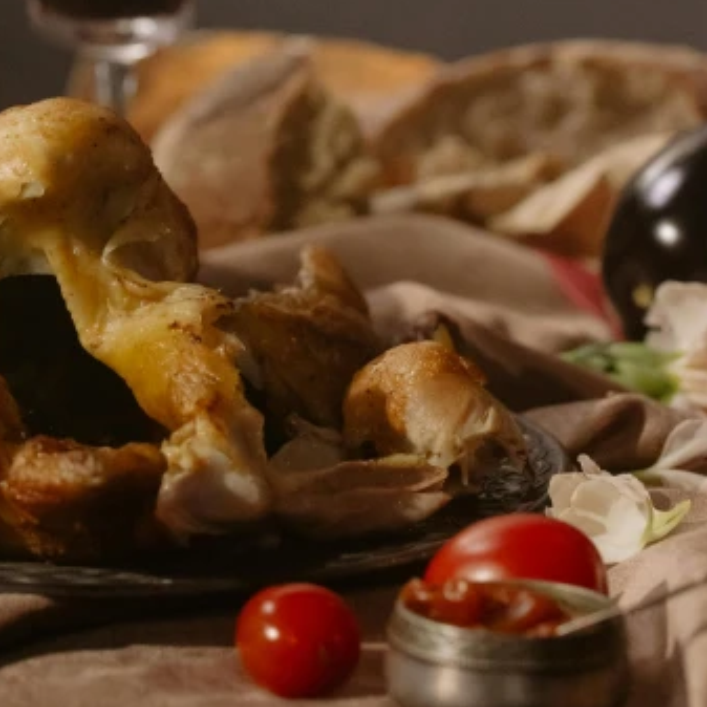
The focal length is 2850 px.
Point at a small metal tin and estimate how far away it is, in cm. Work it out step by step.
Location: (510, 674)
Edge pixels: (389, 678), (630, 672)
Size in pixels = √((630 - 389)² + (678 - 672)²) = 241 px
Actual size ≈ 5.4 cm
Depth = focal length × actual size / size in pixels = 2850 × 5.4 / 241 = 63.9 cm
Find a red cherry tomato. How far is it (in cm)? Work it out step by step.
Location: (519, 554)
Edge pixels: (435, 554), (603, 561)
Size in pixels = √((603 - 435)² + (561 - 554)²) = 168 px
Actual size ≈ 4.0 cm
Depth = focal length × actual size / size in pixels = 2850 × 4.0 / 168 = 67.9 cm
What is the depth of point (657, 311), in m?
0.961
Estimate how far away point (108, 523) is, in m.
0.691
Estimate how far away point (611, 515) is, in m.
0.736
